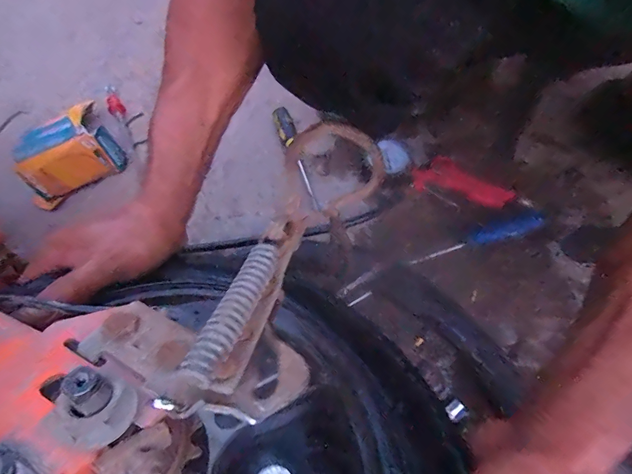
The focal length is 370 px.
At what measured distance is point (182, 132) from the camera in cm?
30.7

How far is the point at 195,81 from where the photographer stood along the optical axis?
0.310 metres

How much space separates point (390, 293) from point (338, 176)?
195 mm

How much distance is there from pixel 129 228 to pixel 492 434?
28.5 cm

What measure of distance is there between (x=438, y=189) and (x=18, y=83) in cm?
87.6

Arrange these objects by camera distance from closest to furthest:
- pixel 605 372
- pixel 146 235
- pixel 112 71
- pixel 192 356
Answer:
pixel 192 356, pixel 605 372, pixel 146 235, pixel 112 71

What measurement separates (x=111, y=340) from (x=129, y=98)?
611 mm

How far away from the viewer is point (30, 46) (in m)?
0.814

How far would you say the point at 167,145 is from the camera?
0.302 metres

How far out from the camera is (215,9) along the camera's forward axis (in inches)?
11.88

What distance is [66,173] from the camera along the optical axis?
0.528 m

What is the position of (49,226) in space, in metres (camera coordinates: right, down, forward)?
(-0.392, -0.015, 0.544)

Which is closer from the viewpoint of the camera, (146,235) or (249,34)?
(146,235)

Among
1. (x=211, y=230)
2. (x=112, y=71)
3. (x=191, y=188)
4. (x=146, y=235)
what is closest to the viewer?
(x=146, y=235)

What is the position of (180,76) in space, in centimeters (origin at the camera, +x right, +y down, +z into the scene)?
(-11.2, -13.3, 30.6)

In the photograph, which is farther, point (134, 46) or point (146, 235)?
point (134, 46)

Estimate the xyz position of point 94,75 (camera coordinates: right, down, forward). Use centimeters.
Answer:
(-40.6, -29.7, 68.0)

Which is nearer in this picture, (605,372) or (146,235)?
(605,372)

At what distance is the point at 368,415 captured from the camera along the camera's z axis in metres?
0.239

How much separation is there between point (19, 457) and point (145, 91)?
66.9 centimetres

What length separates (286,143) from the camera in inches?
21.79

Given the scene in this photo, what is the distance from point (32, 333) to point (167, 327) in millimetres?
60

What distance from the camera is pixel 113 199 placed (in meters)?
0.591
